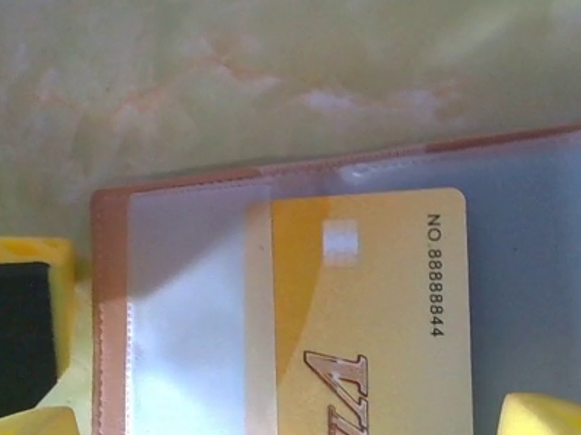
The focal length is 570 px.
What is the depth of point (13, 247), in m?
0.15
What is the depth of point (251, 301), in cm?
14.1
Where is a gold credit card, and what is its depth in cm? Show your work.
Location: (368, 299)
Opposite edges: (276, 380), (469, 370)
Size in pixels = sqrt((469 - 276)^2 + (380 - 370)^2) = 193 px
Physical size: about 4.4 cm
Distance from the camera = focal length * physical size / size in pixels = 570 * 4.4 / 193 = 13.0 cm
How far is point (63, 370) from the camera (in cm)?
15.6
